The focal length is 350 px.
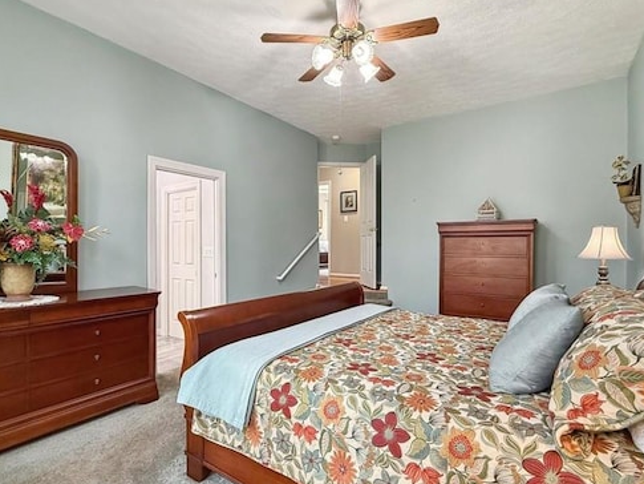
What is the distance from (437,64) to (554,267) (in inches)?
94.9

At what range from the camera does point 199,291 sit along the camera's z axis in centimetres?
408

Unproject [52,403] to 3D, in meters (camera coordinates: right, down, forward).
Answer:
(-1.64, 0.99, 2.07)

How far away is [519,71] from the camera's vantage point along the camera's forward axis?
11.1 feet

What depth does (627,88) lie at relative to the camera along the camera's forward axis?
3.45 metres

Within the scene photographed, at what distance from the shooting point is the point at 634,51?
3035 mm

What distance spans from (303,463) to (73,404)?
5.74 feet

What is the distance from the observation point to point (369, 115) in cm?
445

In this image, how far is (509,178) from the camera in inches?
159

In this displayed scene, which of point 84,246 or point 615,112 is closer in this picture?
point 84,246

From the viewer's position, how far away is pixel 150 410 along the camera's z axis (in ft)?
8.00

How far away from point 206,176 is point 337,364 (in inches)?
112

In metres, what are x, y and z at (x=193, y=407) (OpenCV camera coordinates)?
(-0.60, 0.78, 1.60)

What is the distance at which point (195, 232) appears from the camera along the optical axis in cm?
413

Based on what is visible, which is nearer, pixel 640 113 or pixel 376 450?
pixel 376 450

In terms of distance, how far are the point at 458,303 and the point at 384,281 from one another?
1248 millimetres

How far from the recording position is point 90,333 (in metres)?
2.26

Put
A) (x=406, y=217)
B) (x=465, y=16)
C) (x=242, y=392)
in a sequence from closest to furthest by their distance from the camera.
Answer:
1. (x=242, y=392)
2. (x=465, y=16)
3. (x=406, y=217)

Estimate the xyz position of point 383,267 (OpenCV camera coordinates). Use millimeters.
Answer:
(833, 371, 4858)

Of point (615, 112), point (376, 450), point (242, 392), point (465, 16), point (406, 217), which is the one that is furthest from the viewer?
point (406, 217)

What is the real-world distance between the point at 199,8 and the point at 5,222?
1833 mm

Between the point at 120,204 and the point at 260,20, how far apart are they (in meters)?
1.82

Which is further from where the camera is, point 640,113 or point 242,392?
point 640,113
